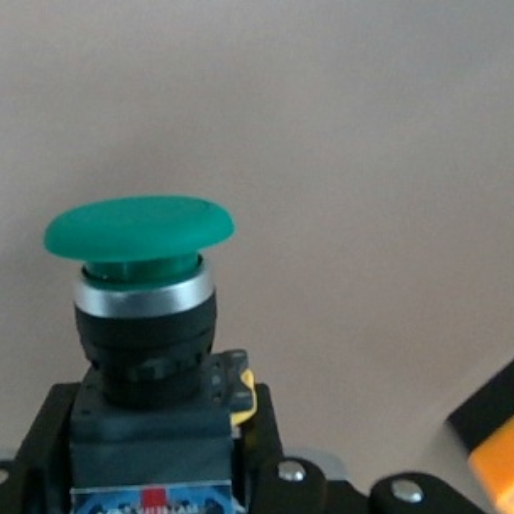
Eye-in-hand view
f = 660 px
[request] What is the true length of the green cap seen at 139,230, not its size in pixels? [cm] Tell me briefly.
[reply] About 4 cm.
